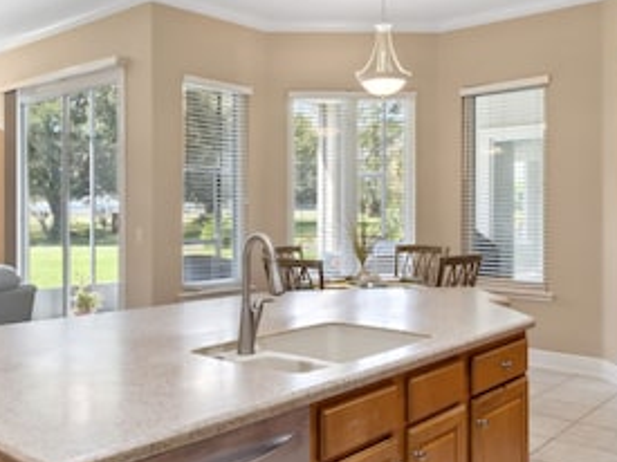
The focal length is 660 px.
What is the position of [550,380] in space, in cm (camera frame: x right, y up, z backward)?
(188, -116, -527)

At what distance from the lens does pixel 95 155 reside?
5.84m

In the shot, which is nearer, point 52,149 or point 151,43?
point 151,43

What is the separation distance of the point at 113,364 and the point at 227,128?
4115 millimetres

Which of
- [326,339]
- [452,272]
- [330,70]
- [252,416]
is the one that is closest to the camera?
[252,416]

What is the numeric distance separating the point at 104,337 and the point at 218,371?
628 millimetres

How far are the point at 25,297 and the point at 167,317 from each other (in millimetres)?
1583

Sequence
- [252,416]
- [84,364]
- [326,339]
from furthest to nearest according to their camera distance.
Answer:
[326,339]
[84,364]
[252,416]

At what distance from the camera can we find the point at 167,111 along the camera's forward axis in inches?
205

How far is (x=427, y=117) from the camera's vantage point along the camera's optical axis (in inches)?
241

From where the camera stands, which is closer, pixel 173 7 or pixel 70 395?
pixel 70 395

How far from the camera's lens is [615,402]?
4.71 m

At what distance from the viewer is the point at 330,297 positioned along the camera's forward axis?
3238mm

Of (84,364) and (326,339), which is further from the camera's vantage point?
(326,339)

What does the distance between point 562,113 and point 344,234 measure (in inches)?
82.9

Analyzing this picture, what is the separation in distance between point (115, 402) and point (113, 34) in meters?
4.71

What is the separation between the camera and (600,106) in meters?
5.28

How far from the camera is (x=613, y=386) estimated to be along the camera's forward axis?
5.10 meters

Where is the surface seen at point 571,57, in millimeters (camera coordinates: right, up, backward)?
(2102, 1410, -5391)

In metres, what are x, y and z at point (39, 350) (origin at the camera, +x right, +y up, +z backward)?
(-0.82, -0.36, -1.95)

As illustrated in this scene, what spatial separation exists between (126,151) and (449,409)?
12.8 feet

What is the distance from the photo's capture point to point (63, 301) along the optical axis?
6.24 m

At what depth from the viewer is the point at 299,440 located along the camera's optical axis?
5.27 feet
